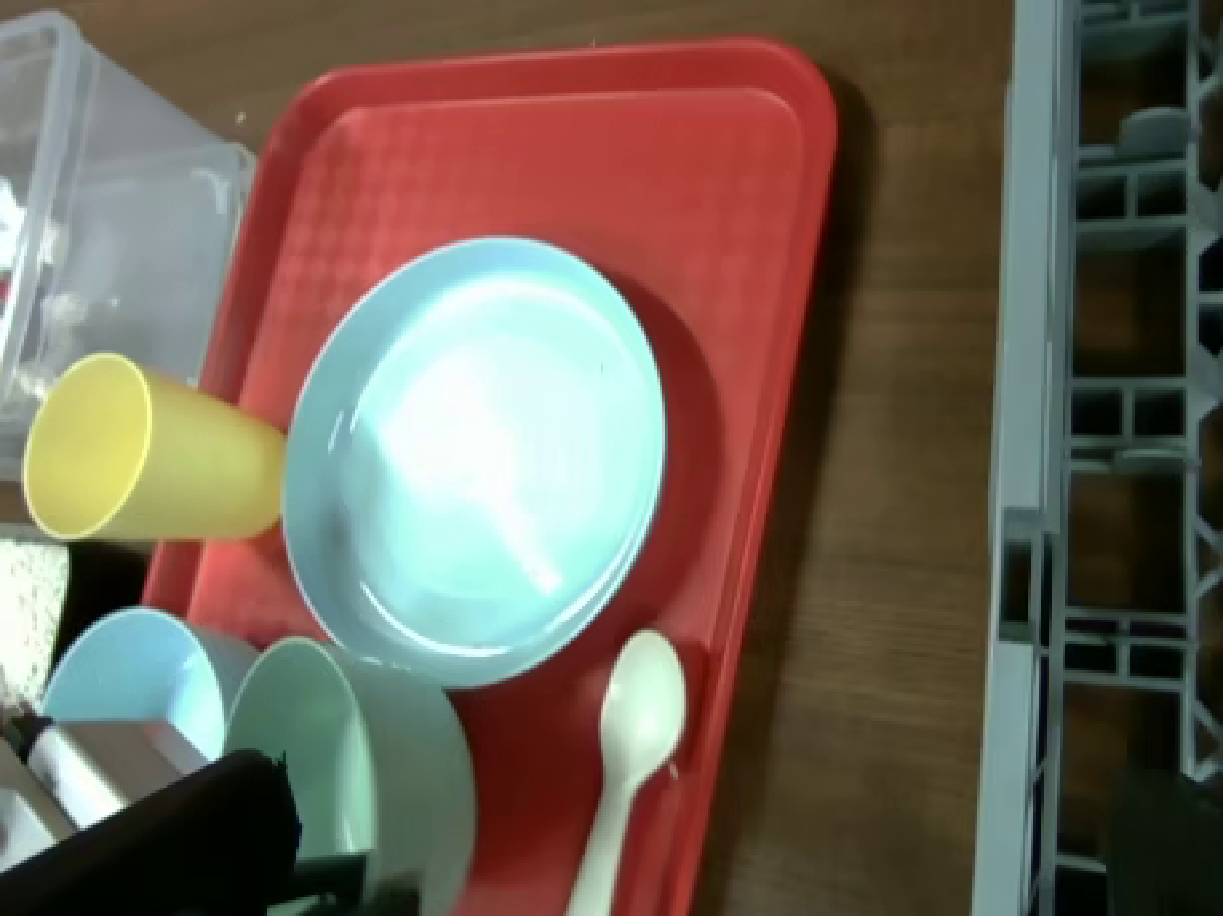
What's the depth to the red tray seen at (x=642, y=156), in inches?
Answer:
roughly 14 in
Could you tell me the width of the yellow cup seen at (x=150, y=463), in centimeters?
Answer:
roughly 7 cm
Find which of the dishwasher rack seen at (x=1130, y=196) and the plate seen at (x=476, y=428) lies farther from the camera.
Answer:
the plate
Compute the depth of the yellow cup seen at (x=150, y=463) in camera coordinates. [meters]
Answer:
roughly 0.33 m
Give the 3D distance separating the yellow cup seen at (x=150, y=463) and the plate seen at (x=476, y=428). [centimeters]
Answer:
roughly 12 cm
